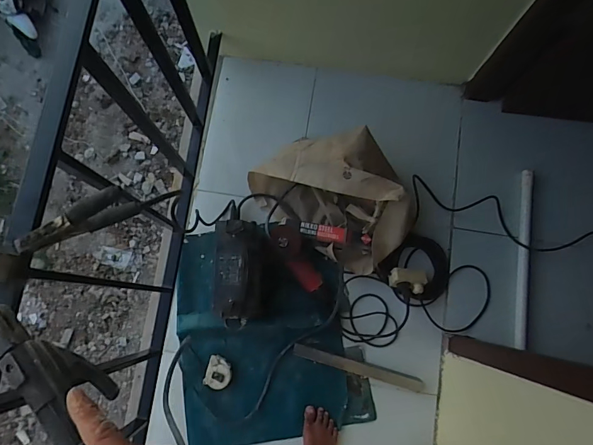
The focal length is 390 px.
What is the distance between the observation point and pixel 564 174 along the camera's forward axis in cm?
108.1

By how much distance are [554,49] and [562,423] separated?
96.0cm

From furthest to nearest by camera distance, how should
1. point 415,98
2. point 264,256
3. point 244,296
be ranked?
point 415,98
point 264,256
point 244,296

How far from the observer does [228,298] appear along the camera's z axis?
1029 mm

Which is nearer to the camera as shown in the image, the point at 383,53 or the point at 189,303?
the point at 189,303

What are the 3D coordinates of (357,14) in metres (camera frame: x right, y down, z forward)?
(0.208, -0.702, 1.331)

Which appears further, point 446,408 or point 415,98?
point 415,98

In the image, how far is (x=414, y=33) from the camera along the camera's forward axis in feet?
4.081

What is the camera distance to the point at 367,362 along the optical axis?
1.154 metres

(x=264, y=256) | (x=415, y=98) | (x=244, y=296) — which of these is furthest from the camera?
(x=415, y=98)

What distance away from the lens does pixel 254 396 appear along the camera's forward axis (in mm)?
1129

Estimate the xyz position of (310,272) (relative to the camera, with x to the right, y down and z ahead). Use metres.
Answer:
(0.041, 0.145, 1.144)

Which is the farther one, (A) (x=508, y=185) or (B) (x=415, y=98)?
(B) (x=415, y=98)

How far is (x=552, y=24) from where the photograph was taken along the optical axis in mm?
1067

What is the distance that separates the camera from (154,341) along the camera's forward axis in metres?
1.061

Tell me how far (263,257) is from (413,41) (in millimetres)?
833

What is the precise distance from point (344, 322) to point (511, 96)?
0.874 metres

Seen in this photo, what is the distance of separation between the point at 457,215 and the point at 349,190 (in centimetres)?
44.4

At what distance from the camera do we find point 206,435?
1.104 meters

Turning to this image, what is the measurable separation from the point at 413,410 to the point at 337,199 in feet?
2.135

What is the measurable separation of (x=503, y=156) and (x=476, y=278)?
37.2 centimetres

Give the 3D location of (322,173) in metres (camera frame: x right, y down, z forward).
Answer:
(0.071, -0.133, 1.077)

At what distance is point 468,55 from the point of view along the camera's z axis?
114.4 centimetres
